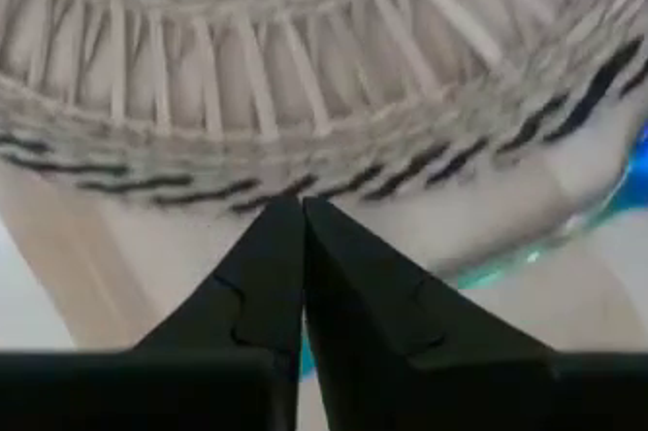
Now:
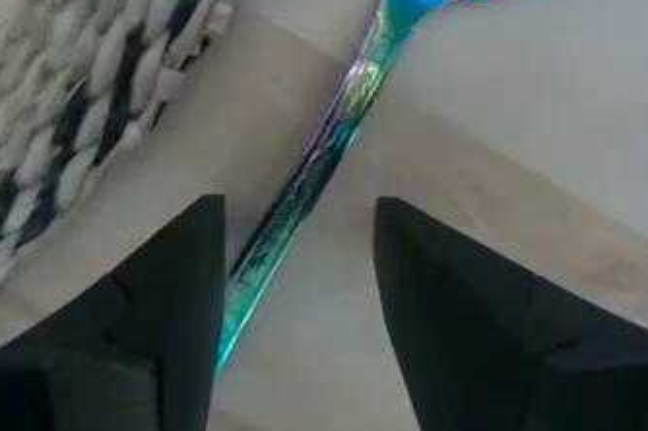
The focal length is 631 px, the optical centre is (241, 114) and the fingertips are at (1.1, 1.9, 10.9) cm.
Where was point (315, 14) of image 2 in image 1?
[577, 173]
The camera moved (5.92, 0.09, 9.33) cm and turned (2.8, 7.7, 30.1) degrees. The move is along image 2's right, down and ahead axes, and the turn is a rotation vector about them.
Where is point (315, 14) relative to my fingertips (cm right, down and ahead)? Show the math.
Match in image 1: (577, 173)
Lens distortion: small
With the camera's turn undone = (577, 173) rotated by (-2.8, -7.7, -30.1) degrees = (471, 53)
Parallax in x = 471 - 315 = 156 px
Pixels from centre = 471 - 241 = 230 px
Depth = (focal length × move right - pixels from centre × move ahead) / parallax = (631 × 5.92 - 230 × 9.33) / 156 = (3735.52 - 2145.9) / 156 = 1589.62 / 156 = 10.2 cm
Right of the camera = (x - centre x) × depth / focal length = (315 - 241) × 10.2 / 631 = 1.2 cm
Down from the camera = (y - centre y) × depth / focal length = (14 - 114) × 10.2 / 631 = -1.6 cm
Offset = (right, down, depth) - fingertips = (1.2, -1.6, 10.2) - (1.1, 1.9, 10.9) = (0.1, -3.5, -0.7) cm
Between the fingers? no
